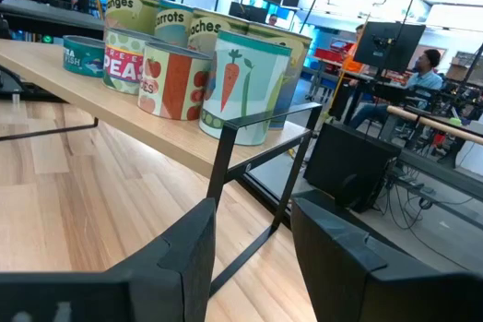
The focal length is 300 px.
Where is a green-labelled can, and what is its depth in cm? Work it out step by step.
Location: (132, 8)
Opposite edges: (107, 8), (156, 15)
Span in pixels = √((156 − 107)² + (15 − 8)²) = 49 px
Real span ≈ 5.9 cm
Depth = focal length × real span / span in pixels = 300 × 5.9 / 49 = 36.1 cm
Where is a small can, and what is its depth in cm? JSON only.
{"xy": [174, 16], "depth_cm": 32.8}
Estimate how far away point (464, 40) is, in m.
3.016
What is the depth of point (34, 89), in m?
0.651
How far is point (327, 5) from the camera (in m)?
3.273
